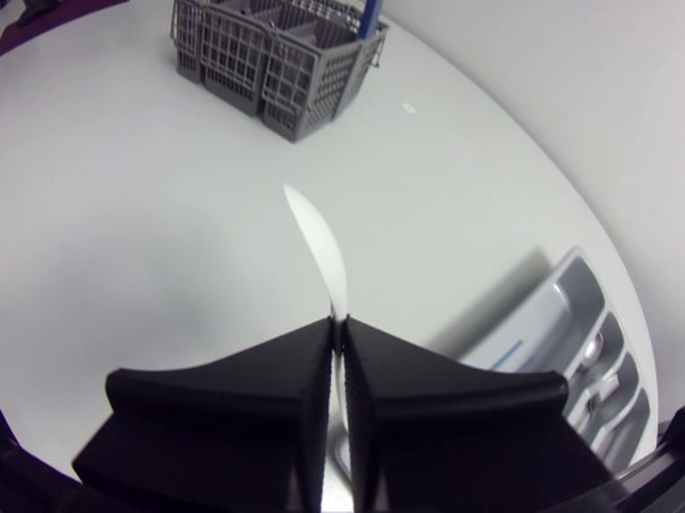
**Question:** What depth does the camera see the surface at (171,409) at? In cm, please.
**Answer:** 4.1 cm

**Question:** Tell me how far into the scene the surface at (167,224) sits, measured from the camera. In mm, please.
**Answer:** 253 mm

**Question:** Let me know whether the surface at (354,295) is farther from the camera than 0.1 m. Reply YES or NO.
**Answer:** YES

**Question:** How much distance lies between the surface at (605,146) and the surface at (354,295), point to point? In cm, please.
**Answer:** 56.0 cm

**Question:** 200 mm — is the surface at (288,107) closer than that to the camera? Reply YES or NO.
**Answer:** NO

